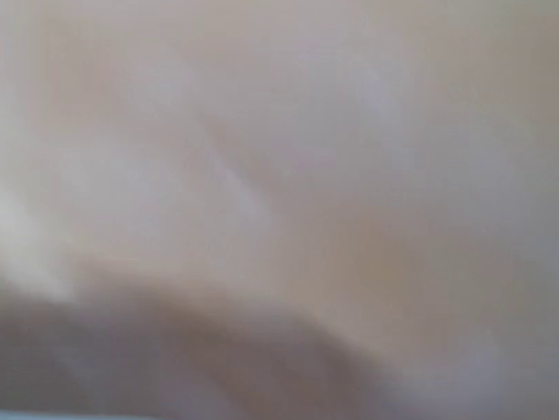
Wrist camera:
Query: What distance is the spot at pixel x=485, y=20 from the camera at (centimeters)?
Result: I'd say 10.9 cm.
Query: how about the spot at pixel x=532, y=137, is it farther than 4 cm from the camera
Result: yes
Query: What distance is the spot at pixel x=532, y=379 from the camera at (centimeters)?
Result: The spot at pixel x=532, y=379 sits about 10.9 cm away.
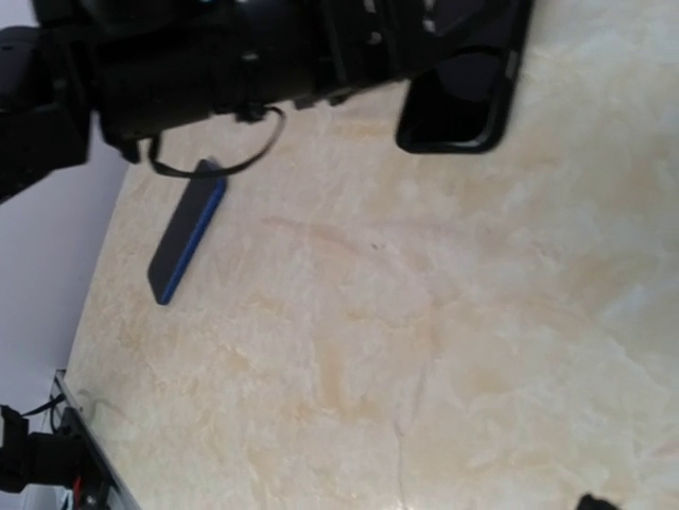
Query: What distance is the spot at pixel x=482, y=102 from the camera at (centimeters)?
Result: I'd say 29.1 cm.
Query: how about the spot at pixel x=634, y=461, is it farther than 45 cm from the camera
Result: no
Query: What distance is the spot at pixel x=611, y=237 from the camera at (centimeters)?
Result: The spot at pixel x=611, y=237 sits about 22.8 cm away.
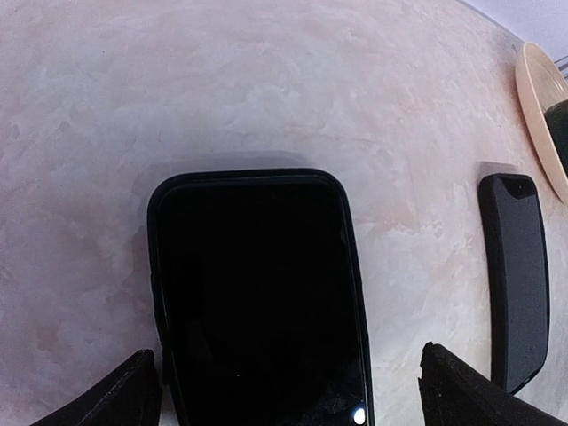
Query: What distance is the spot at pixel x=170, y=342 from the camera at (centimeters)?
Result: I'd say 9.1 cm.
Query: how about the spot at pixel x=146, y=247, is it farther than 6 cm from the camera
Result: yes
Query: What distance is the spot at pixel x=120, y=227 from the camera at (centimeters)?
Result: The spot at pixel x=120, y=227 sits about 10.2 cm away.
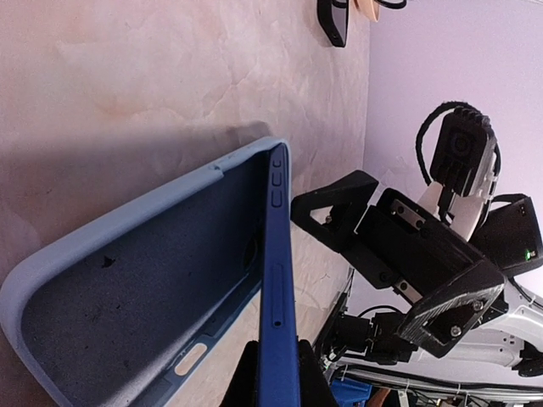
Query: What distance is the spot at pixel x=180, y=323 from the camera at (centimeters)?
Result: I'd say 11.0 cm.
Query: how about the spot at pixel x=224, y=19, is it farther than 20 cm from the camera
Result: no
Query: What distance is the spot at pixel x=248, y=328 from the camera at (centimeters)?
Result: The spot at pixel x=248, y=328 sits about 17.6 cm away.
